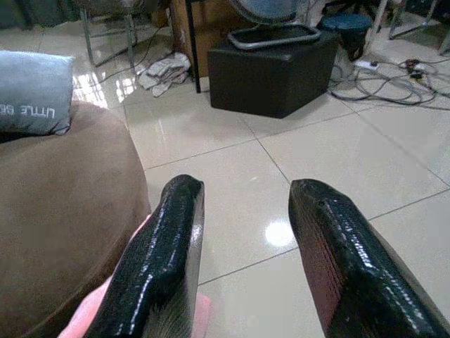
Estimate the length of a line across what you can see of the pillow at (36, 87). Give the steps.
Actual size ≈ 20.3 cm
Edge pixels: (36, 53), (36, 134)
Size in the image = 134 - 53 = 81 px
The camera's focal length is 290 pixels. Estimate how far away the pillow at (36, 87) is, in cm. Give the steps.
Distance from the camera = focal length * actual size / size in the image = 290 * 20.3 / 81 = 72.7 cm
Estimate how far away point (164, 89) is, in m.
1.53
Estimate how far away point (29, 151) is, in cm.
63.5
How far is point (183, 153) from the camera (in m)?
1.18
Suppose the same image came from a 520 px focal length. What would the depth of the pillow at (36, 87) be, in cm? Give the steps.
Distance from the camera = focal length * actual size / size in the image = 520 * 20.3 / 81 = 130.3 cm
